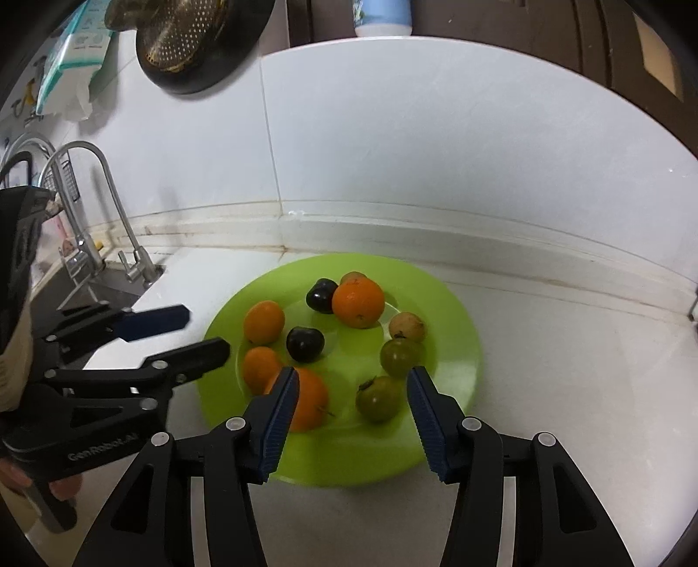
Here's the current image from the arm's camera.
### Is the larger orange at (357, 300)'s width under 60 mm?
Yep.

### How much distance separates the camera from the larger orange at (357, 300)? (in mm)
Depth: 202 mm.

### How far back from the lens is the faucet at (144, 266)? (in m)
Estimated at 0.314 m.

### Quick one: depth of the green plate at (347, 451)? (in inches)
I'd say 5.5 in.

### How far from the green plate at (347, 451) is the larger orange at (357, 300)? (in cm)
Roughly 10.8 cm.

